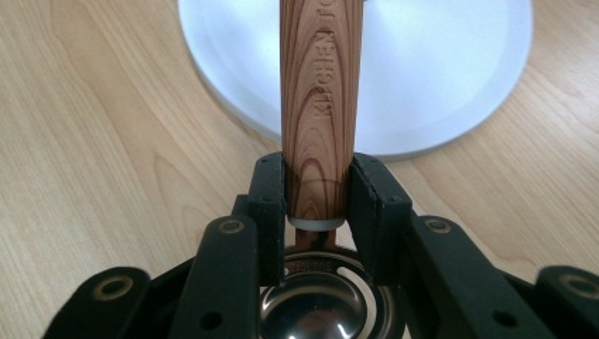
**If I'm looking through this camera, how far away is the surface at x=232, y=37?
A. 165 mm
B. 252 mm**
A. 165 mm

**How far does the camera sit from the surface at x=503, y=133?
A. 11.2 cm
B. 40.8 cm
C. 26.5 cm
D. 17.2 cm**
D. 17.2 cm

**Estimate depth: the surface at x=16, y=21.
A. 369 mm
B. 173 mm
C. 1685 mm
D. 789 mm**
B. 173 mm

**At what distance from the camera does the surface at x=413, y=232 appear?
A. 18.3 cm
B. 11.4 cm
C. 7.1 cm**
C. 7.1 cm

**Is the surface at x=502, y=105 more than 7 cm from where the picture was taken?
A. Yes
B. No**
A. Yes

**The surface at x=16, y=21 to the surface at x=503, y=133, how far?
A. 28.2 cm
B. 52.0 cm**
A. 28.2 cm

